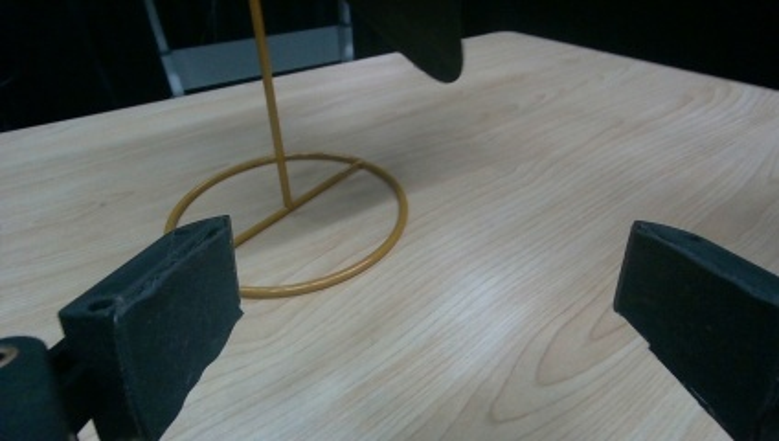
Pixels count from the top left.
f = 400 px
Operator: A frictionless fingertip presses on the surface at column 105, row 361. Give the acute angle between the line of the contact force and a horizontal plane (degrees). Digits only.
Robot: 21
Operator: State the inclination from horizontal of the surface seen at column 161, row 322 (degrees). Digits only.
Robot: 88
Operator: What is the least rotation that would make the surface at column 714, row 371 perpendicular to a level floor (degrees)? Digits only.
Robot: 3
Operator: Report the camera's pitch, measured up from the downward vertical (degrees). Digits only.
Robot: 53
